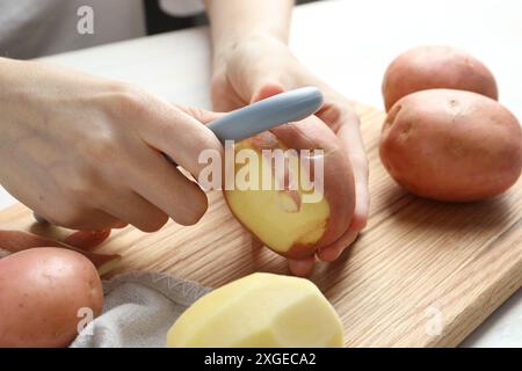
the raw potato near (260, 315) overall length (millimetres)	83
the potato peeler overall length (millimetres)	170
the red-skinned potato near (288, 204) grip opening (millimetres)	75
